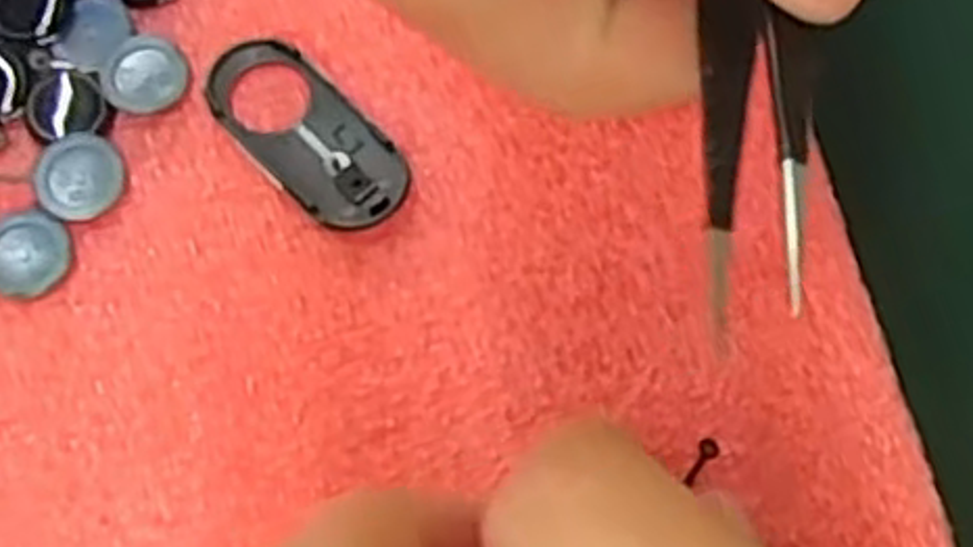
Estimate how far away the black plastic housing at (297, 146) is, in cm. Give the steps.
Edges: (221, 54), (391, 220)
Physical size: about 3.0 cm
Apparent size = sqrt((391 - 221)^2 + (220 - 54)^2) = 238 px
Focal length: about 1270 px
Distance from the camera = focal length * physical size / apparent size = 1270 * 3.0 / 238 = 16.0 cm
